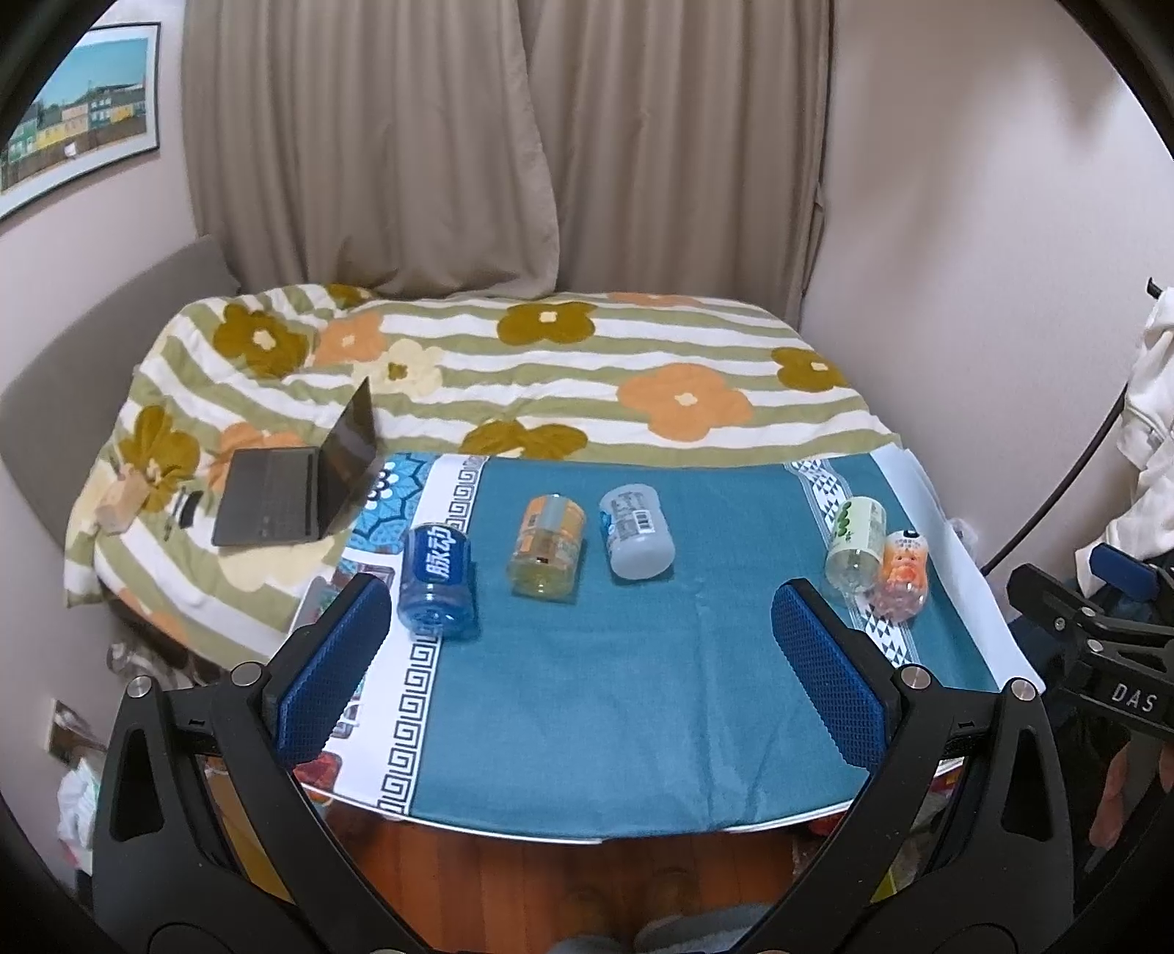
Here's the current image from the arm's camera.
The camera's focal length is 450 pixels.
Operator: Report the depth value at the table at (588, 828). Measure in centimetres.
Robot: 23.9 centimetres
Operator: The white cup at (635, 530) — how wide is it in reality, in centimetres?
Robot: 5.7 centimetres
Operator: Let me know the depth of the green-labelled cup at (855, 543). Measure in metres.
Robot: 0.370 metres
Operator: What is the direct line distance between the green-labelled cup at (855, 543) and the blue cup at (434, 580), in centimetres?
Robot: 38.1 centimetres
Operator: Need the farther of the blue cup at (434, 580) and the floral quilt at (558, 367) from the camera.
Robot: the floral quilt
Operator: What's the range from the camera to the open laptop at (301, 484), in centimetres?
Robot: 75.5 centimetres
